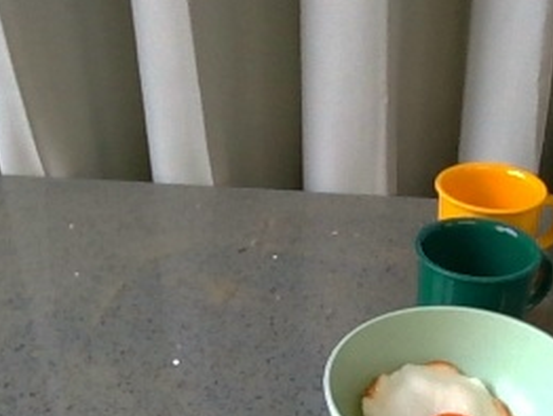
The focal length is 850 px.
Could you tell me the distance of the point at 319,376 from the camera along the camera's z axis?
1.596ft

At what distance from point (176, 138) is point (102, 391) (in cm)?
27.5

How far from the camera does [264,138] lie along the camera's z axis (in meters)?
0.731

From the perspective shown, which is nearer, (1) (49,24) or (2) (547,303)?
(2) (547,303)

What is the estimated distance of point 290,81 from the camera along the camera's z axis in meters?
0.705

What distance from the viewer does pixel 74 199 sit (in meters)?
0.711

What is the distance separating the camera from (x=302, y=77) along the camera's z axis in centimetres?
67.2

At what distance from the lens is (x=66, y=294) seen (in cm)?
57.6

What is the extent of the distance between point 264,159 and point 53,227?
0.188m

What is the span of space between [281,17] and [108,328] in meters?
0.288

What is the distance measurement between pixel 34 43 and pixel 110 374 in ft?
0.981

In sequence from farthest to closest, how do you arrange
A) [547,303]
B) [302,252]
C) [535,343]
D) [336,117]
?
[336,117], [302,252], [547,303], [535,343]

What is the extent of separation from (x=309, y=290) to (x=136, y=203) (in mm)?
196

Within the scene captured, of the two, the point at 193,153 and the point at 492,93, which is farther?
the point at 193,153

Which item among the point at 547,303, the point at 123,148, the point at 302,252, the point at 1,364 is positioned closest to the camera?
the point at 1,364

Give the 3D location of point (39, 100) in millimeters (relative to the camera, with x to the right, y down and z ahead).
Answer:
(-188, -84, 692)

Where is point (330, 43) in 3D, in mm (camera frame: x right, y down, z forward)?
(40, -120, 638)

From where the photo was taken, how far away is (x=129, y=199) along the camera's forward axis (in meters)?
0.709

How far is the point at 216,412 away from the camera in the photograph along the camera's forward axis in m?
0.458

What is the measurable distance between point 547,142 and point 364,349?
348 millimetres

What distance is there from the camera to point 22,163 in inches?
28.90

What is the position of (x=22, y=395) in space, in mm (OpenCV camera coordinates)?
(-144, 107, 477)

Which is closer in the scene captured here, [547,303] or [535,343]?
[535,343]
